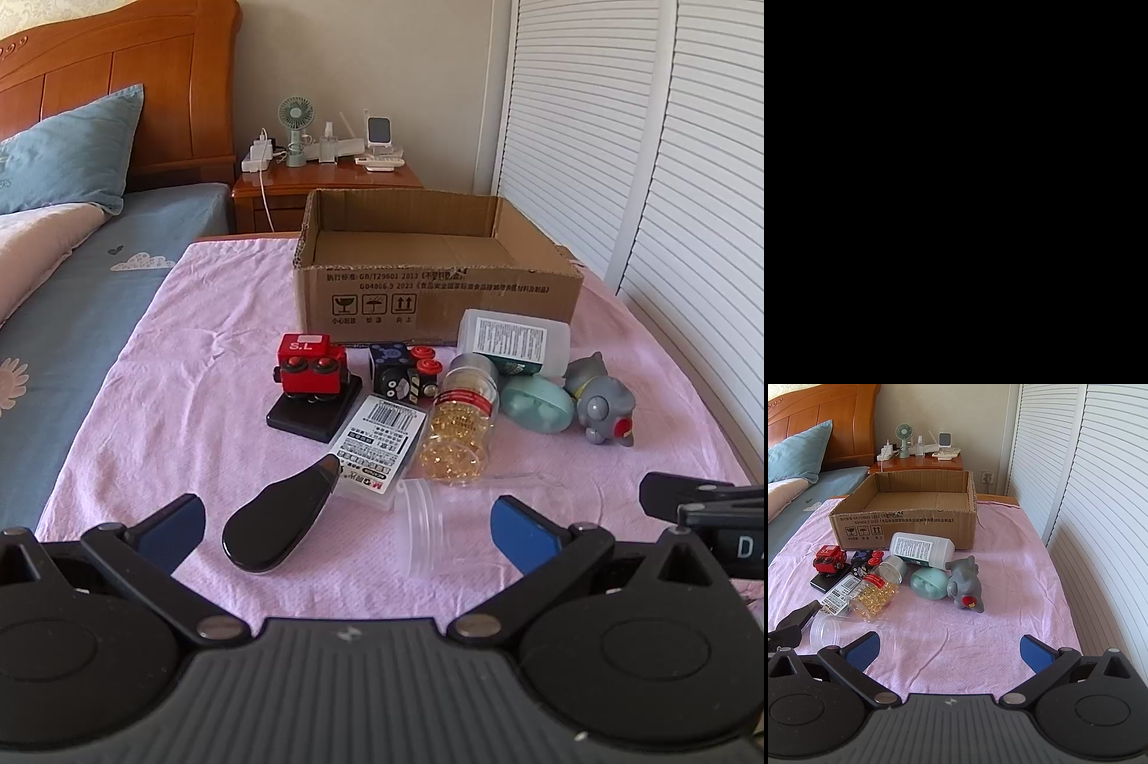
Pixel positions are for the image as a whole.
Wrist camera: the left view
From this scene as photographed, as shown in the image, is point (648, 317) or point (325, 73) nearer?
point (648, 317)

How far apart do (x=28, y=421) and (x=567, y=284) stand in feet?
1.920

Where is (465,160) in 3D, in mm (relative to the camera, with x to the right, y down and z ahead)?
(295, -756, 1350)

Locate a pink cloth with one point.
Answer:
(212, 423)

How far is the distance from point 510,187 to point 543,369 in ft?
3.837

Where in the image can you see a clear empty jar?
[424, 528]

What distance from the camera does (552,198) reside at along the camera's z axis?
1018mm

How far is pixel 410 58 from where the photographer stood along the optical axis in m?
1.100

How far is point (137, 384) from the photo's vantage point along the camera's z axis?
33.0 centimetres

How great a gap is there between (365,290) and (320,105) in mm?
1148

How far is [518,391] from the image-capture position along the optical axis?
320 millimetres

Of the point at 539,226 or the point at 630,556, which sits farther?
the point at 539,226

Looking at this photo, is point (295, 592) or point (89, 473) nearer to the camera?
point (295, 592)

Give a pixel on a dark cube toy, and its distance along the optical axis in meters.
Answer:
[401, 372], 0.317 meters

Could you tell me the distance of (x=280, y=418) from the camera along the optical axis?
0.301 meters

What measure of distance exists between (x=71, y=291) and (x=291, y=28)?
1.029m

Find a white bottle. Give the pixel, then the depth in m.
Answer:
[521,340], 0.313 m

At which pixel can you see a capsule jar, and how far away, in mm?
(462,417), 260 mm

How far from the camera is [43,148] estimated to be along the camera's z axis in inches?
29.17

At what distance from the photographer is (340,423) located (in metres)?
0.306

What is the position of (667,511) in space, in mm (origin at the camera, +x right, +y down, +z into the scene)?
(111, 48, 137)

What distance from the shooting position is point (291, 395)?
31.0 centimetres

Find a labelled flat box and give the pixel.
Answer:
(379,447)
